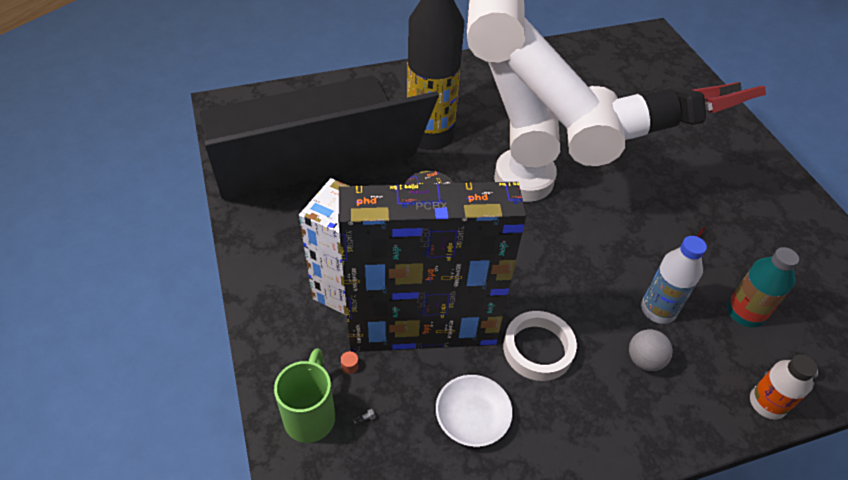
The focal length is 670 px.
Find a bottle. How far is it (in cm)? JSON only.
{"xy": [674, 281], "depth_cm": 91.4}
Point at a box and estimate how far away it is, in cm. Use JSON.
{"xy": [428, 262], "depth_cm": 79.1}
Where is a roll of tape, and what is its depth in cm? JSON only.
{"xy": [548, 324], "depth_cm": 96.5}
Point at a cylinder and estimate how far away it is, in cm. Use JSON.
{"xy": [349, 362], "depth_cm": 90.5}
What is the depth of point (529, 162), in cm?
107.1
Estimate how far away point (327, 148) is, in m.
1.043
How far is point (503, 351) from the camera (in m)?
0.949
